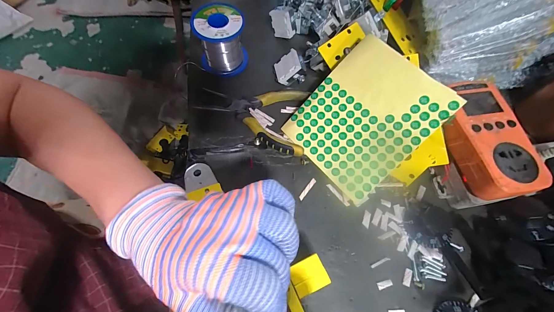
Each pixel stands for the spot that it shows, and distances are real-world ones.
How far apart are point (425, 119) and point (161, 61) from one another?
5.172 ft

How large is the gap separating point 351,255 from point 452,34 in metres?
0.277

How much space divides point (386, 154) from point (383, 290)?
0.140 meters

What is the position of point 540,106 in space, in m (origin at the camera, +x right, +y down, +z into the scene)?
(0.349, -0.065, 0.321)

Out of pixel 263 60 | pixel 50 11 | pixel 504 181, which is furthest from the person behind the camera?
pixel 50 11

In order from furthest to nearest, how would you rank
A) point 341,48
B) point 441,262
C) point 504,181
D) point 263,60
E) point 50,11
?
point 50,11 > point 263,60 > point 341,48 > point 441,262 > point 504,181

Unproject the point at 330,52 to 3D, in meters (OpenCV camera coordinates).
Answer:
(0.070, -0.135, 0.317)

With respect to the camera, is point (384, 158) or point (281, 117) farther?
point (281, 117)

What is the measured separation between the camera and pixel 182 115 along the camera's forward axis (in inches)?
48.07

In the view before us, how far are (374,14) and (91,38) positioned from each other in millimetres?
1821

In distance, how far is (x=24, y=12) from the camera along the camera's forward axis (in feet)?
5.053

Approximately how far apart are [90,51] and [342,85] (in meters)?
1.765

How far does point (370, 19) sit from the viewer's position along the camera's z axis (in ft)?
1.008

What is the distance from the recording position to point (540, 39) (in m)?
0.286

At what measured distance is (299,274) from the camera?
208 millimetres

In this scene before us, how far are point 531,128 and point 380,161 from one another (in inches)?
9.41

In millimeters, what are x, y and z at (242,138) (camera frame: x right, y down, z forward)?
(-44, -22, 306)

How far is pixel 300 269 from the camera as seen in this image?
8.29 inches

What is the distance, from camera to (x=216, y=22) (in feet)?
0.996

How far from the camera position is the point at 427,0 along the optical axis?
275 millimetres

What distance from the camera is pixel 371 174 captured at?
0.273 m

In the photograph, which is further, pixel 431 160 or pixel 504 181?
pixel 431 160
